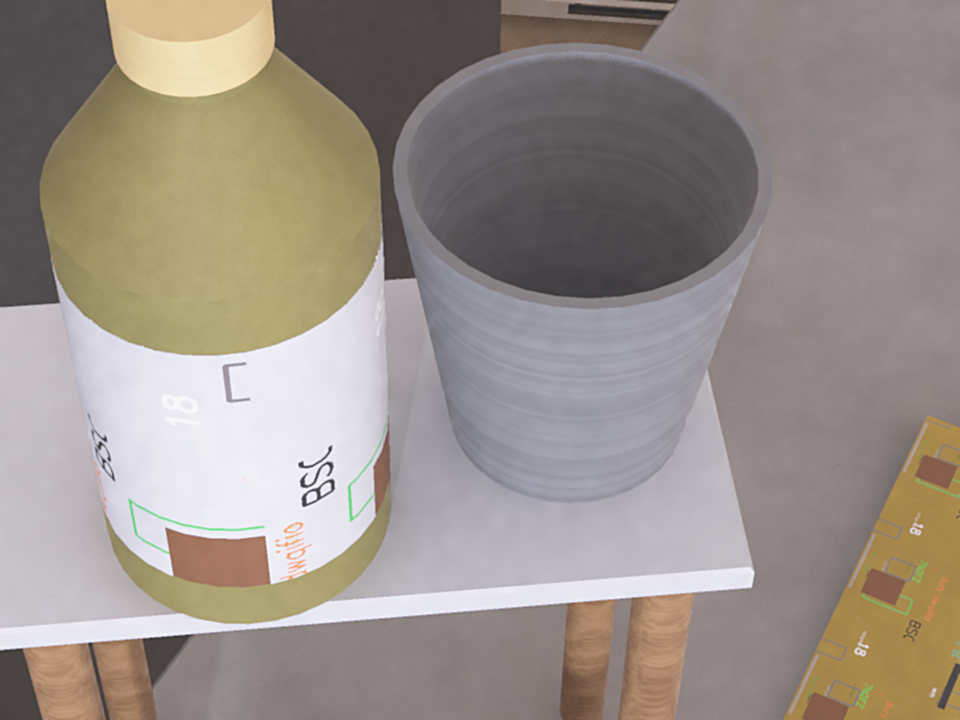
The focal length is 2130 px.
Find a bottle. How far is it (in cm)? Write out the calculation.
Position in the image: (224, 313)
Edge pixels: (63, 316), (384, 304)
Span in the image = sqrt((384 - 63)**2 + (316 - 304)**2) = 321 px
True span ~ 6.6 cm
Distance = focal length * true span / span in the image = 2130 * 6.6 / 321 = 43.8 cm
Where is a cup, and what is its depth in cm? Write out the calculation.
Position in the image: (577, 220)
Edge pixels: (550, 44), (654, 474)
Span in the image = sqrt((654 - 550)**2 + (474 - 44)**2) = 442 px
True span ~ 10.5 cm
Distance = focal length * true span / span in the image = 2130 * 10.5 / 442 = 50.6 cm
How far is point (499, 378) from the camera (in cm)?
47.1
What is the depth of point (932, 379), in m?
0.811
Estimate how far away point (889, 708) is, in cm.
70.5
